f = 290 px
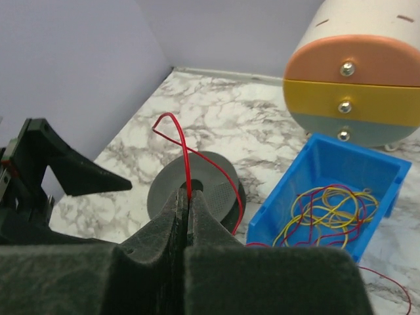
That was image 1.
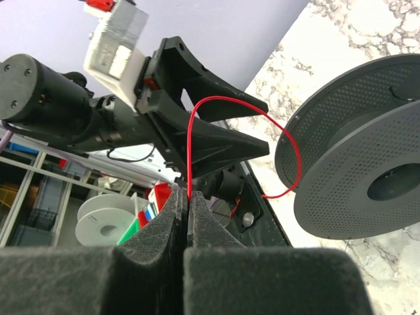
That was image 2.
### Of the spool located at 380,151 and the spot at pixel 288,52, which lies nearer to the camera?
The spool located at 380,151.

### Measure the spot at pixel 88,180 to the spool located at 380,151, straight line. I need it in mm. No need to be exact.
2562 mm.

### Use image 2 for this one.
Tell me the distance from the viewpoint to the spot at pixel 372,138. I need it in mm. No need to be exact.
223 mm.

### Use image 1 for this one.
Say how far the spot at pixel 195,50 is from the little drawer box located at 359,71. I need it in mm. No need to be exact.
570 mm.

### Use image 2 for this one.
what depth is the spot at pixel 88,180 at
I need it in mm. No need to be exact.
2479 mm.

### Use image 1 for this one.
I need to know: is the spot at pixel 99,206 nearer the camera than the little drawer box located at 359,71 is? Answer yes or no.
No.

